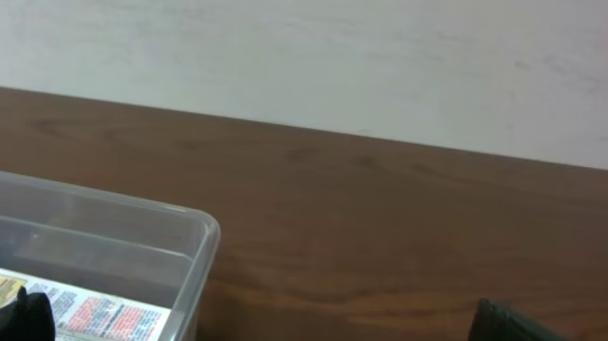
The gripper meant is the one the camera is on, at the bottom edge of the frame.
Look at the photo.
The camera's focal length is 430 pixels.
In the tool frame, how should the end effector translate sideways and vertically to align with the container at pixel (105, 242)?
left by 102 mm / down by 83 mm
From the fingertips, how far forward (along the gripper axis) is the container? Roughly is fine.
approximately 160 mm
